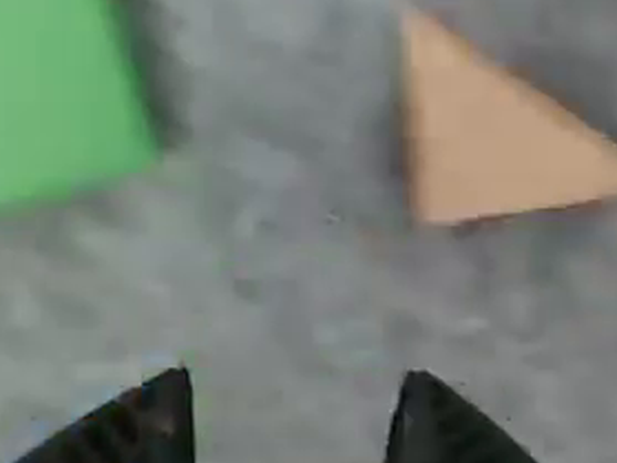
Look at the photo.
Prompt: What's the z-distance of the tan triangle @ <494, 134> from the camera in cm? Reply in plain English.
Response: Roughly 14 centimeters from the viewpoint.

Prompt: What's the camera's distance to the surface at <317, 229> in cm? Reply in plain English.
Response: Close to 16 centimeters.

Prompt: Between the green square @ <5, 74> and the surface at <328, 315>, which is at greater depth? Reply in plain English.
Response: My answer is the surface at <328, 315>.

